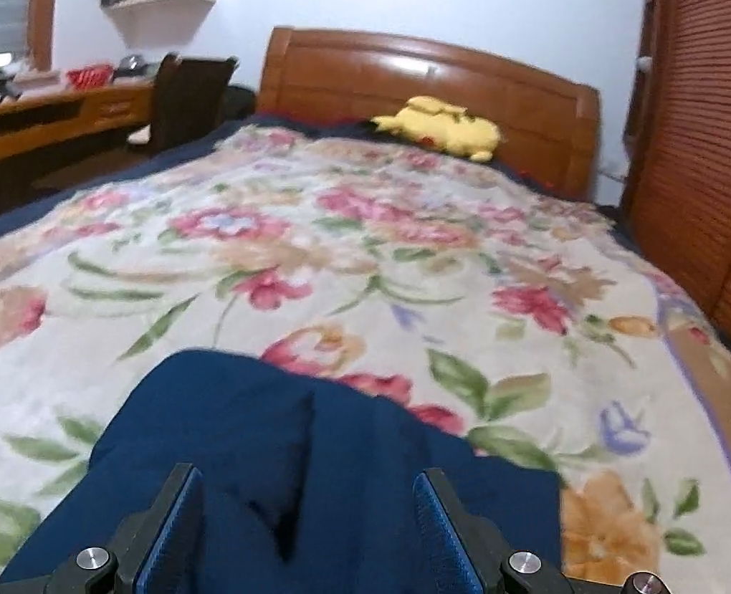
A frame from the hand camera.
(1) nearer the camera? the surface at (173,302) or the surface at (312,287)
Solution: The surface at (173,302)
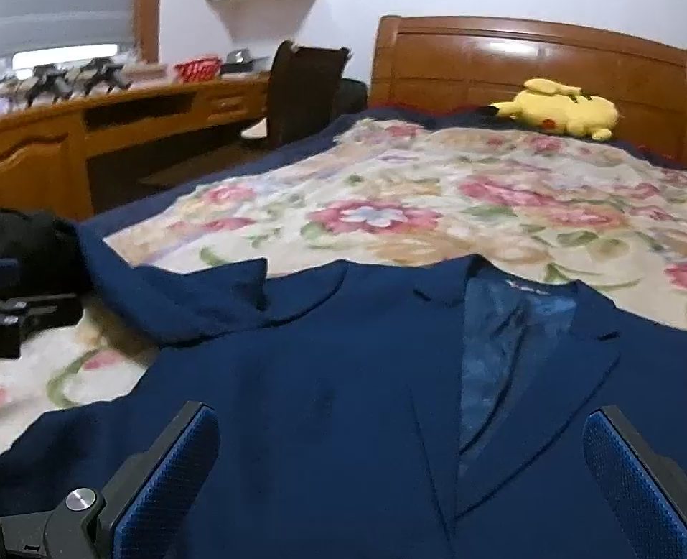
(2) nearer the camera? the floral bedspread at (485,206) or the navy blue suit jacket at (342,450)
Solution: The navy blue suit jacket
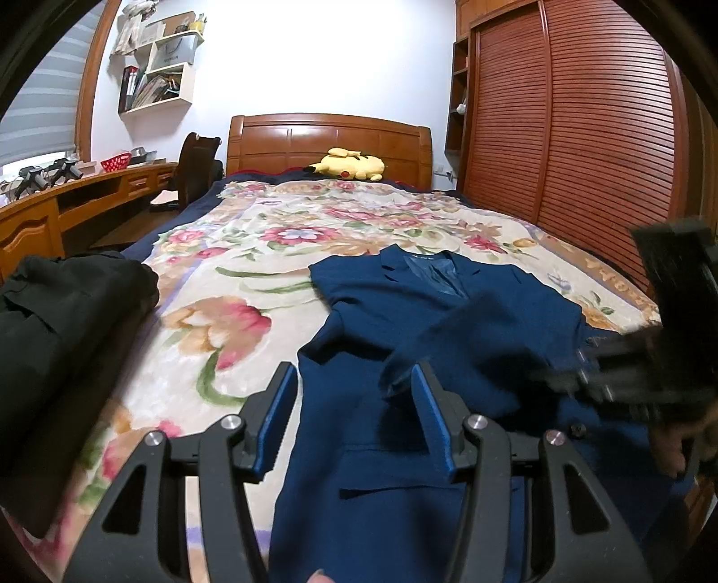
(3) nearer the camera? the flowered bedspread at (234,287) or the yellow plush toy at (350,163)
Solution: The flowered bedspread
